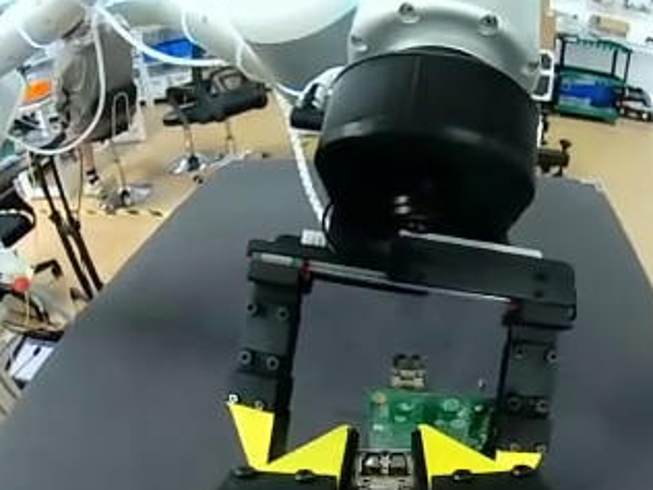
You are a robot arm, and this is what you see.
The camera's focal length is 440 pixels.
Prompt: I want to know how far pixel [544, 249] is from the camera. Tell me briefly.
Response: That's 0.496 m.

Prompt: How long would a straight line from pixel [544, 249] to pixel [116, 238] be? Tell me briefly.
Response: Estimated: 2.268 m.

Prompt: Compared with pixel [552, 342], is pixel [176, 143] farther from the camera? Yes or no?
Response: Yes.

